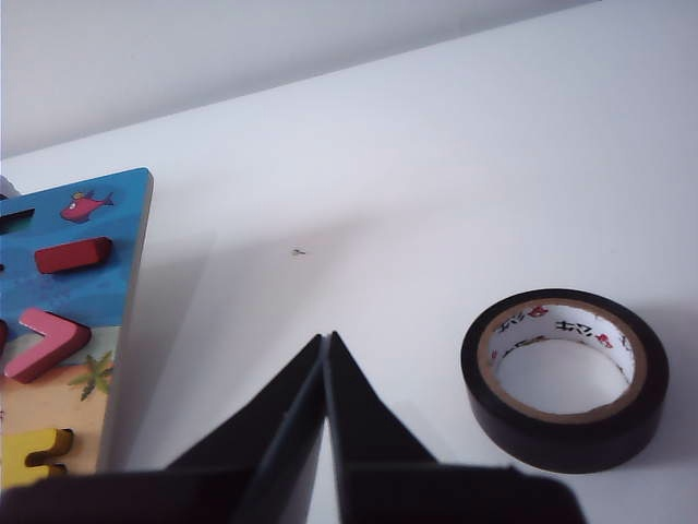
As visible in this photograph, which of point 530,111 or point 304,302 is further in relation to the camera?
point 530,111

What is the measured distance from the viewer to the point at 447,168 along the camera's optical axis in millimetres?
306

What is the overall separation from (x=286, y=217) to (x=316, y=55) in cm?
28.8

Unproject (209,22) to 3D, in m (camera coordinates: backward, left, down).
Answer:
(-0.503, 0.147, -0.241)

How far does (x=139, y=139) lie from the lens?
50.8cm

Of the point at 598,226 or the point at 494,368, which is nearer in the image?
the point at 494,368

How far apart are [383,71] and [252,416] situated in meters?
0.428

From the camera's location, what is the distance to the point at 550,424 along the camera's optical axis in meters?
0.144

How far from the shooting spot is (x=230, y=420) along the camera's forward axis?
0.095 metres

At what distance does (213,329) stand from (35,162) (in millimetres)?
433

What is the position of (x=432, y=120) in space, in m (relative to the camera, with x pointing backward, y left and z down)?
(-0.362, -0.056, -0.103)

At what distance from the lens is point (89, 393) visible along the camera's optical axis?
198mm

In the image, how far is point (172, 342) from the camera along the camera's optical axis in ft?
0.812

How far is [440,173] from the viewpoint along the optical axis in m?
0.303

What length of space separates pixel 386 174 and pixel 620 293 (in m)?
0.164

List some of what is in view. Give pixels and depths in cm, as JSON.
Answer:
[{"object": "black tape roll", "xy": [566, 377], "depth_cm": 17.4}]

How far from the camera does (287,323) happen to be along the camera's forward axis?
236 mm

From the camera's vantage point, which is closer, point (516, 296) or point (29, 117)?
point (516, 296)
